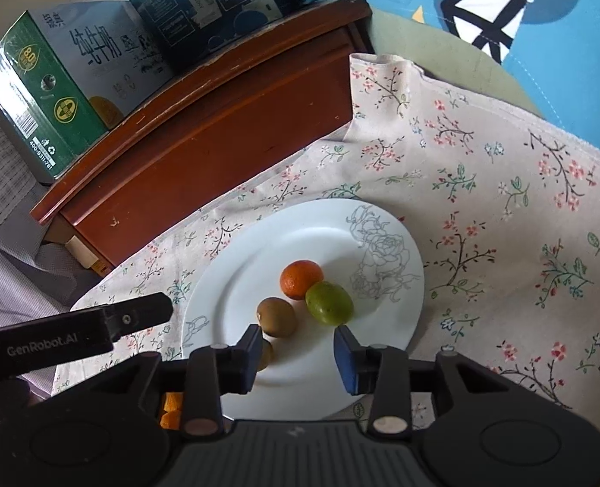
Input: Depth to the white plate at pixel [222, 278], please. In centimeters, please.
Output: Close to 29.8cm.
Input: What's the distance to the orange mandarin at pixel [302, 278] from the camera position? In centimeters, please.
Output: The camera is 22.8cm from the orange mandarin at pixel [302, 278].
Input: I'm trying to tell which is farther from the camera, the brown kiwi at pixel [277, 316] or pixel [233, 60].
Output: Pixel [233, 60] is further away.
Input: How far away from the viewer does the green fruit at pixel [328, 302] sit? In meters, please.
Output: It's about 0.206m away.
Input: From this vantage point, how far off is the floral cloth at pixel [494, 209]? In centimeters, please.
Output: The floral cloth at pixel [494, 209] sits about 21.9cm away.
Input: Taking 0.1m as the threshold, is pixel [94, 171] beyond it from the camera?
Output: yes
